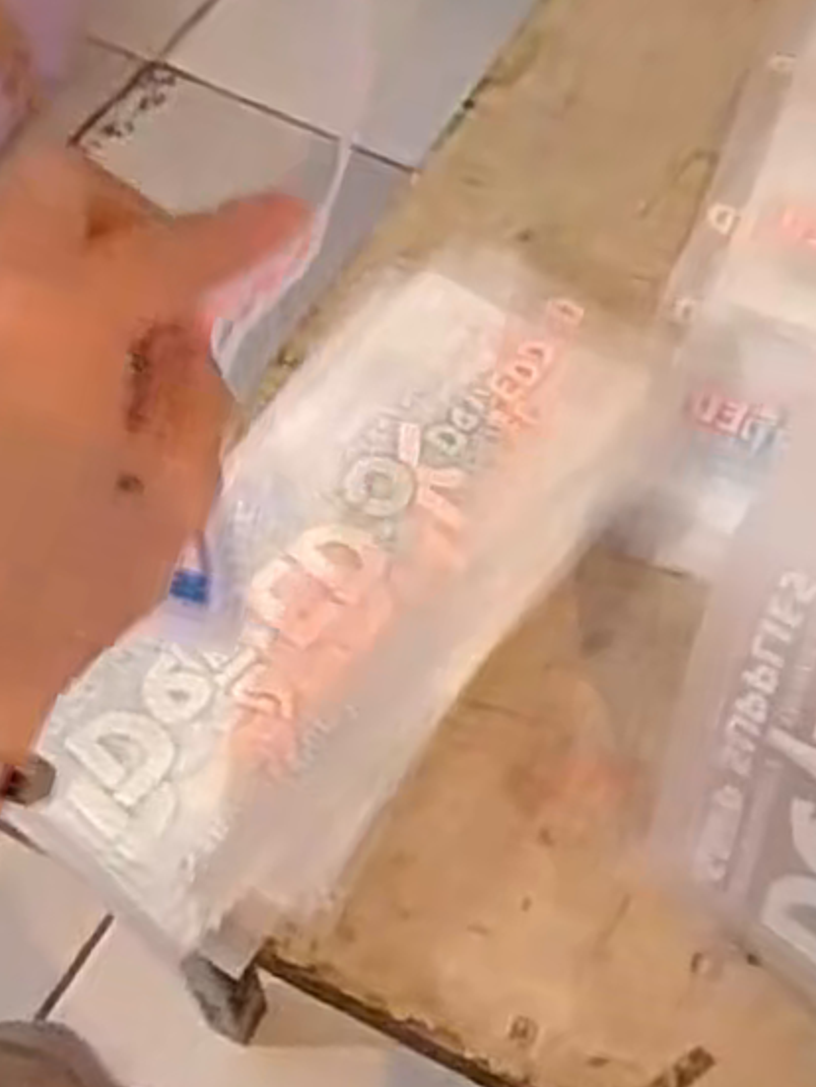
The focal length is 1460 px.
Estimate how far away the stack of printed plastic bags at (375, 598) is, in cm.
51.8
